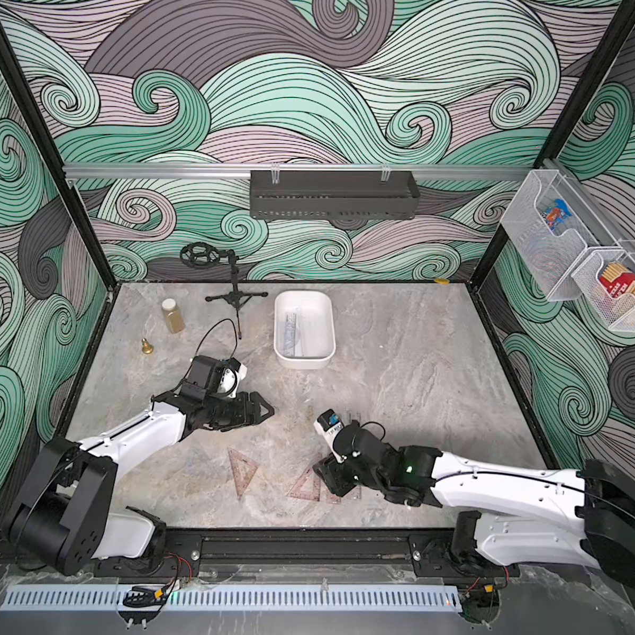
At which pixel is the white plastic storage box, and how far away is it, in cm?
(305, 320), 113.6 cm
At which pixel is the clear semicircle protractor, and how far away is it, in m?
(291, 332), 1.107 m
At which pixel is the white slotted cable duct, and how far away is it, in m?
(443, 597), 0.706 m
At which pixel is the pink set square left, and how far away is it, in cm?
(244, 470), 85.6 cm
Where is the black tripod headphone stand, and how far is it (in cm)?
(200, 255), 95.5 cm
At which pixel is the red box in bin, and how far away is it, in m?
(620, 282), 0.670 m
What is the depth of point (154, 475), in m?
0.85
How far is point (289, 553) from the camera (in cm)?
76.4
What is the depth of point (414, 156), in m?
0.96
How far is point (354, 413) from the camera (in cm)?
94.8
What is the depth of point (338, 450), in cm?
63.3
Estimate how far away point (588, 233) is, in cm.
78.8
